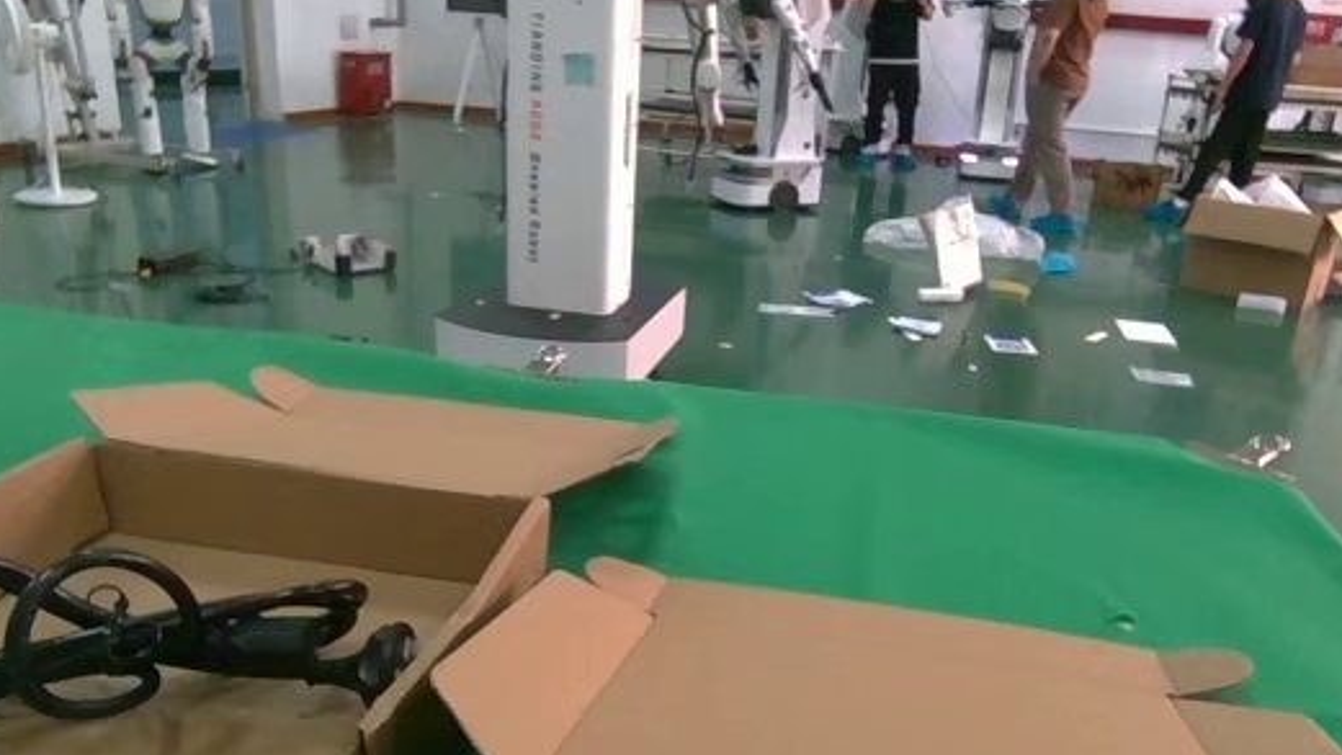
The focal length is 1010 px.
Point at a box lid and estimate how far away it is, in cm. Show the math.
Pixel: (155, 416)
Edges: (78, 393), (622, 464)
Apparent size = √((622 − 78)² + (464 − 393)²) = 549 px
Actual size ≈ 30.8 cm
Depth = focal length × actual size / apparent size = 1010 × 30.8 / 549 = 56.7 cm
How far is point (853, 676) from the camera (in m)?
0.416
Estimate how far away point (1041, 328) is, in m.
3.859
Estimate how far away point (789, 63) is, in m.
5.375
